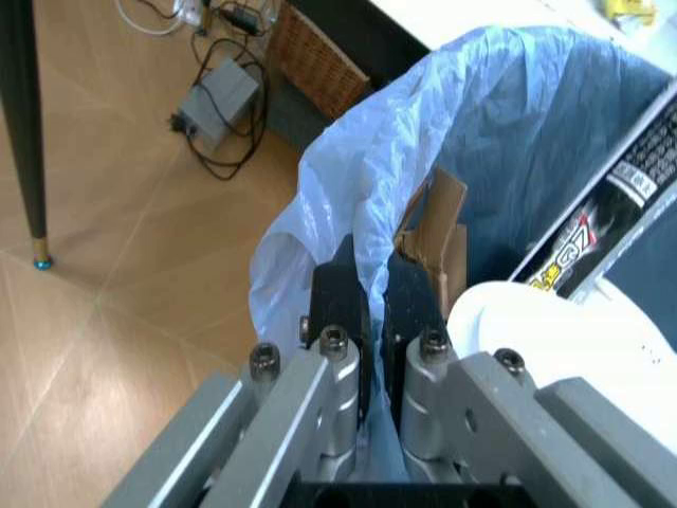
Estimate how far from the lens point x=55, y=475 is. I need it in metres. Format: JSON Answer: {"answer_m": 0.642}
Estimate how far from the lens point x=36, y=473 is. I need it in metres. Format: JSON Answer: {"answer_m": 0.633}
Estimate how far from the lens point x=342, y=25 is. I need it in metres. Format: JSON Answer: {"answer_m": 0.917}
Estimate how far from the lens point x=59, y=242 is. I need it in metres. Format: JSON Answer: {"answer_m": 0.772}
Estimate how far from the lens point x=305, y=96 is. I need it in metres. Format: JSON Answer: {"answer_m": 1.102}
